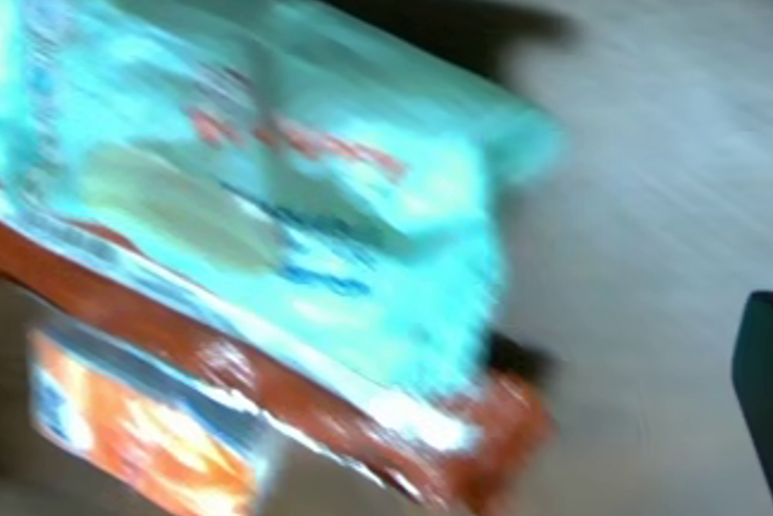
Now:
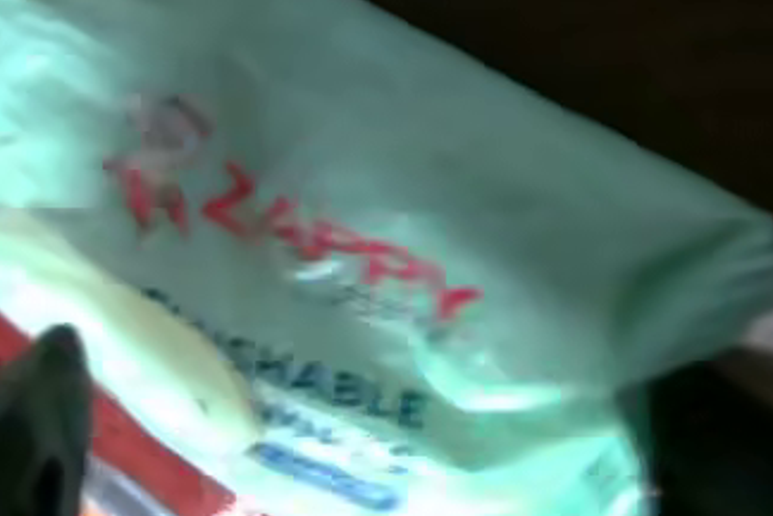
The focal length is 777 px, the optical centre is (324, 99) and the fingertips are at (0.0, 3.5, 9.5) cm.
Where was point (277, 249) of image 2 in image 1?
[294, 152]
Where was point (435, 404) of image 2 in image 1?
[388, 231]
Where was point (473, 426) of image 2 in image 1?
[408, 241]
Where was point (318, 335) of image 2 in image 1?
[320, 200]
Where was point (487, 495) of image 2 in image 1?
[418, 280]
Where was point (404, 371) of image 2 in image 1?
[370, 215]
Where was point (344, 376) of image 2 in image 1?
[338, 221]
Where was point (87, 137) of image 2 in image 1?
[170, 96]
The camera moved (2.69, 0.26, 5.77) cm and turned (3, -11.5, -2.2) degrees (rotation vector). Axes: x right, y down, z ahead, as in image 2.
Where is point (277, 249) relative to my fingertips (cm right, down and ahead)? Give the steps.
Same point in image 1: (294, 152)
Lens distortion: small
Without the rotation = (294, 152) rotated by (-3, 11.5, 2.2) degrees = (448, 196)
Disparity in x = 448 - 277 = 171 px
Pixels from centre = 448 - 324 = 124 px
Depth = (focal length * move right - pixels from centre * move ahead) / disparity = (777 * 2.69 - 124 * 5.77) / 171 = (2090.13 - 715.48) / 171 = 1374.65 / 171 = 8.0 cm
Right of the camera = (x - centre x) * depth / focal length = (277 - 324) * 8.0 / 777 = -0.5 cm
Down from the camera = (y - centre y) * depth / focal length = (249 - 99) * 8.0 / 777 = 1.5 cm
Offset = (right, down, depth) - fingertips = (-0.5, 1.5, 8.0) - (0.0, 3.5, 9.5) = (-0.5, -2.0, -1.5) cm
If I closed now, would that point be between the fingertips? no
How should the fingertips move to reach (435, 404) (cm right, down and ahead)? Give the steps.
Same point in image 1: (388, 231)
Lens distortion: small
Without the rotation = (388, 231) rotated by (-3, 11.5, 2.2) degrees = (545, 285)
Disparity in y = 285 - 404 = -119 px
Pixels from centre = 285 - 99 = 186 px
Depth = (focal length * move down - pixels from centre * move ahead) / disparity = (777 * 0.26 - 186 * 5.77) / (-119) = (202.02 - 1073.22) / (-119) = -871.2 / (-119) = 7.3 cm
Right of the camera = (x - centre x) * depth / focal length = (435 - 324) * 7.3 / 777 = 1.0 cm
Down from the camera = (y - centre y) * depth / focal length = (404 - 99) * 7.3 / 777 = 2.9 cm
Offset = (right, down, depth) - fingertips = (1.0, 2.9, 7.3) - (0.0, 3.5, 9.5) = (1.0, -0.6, -2.2) cm
If I closed now, would that point be between the fingertips? maybe
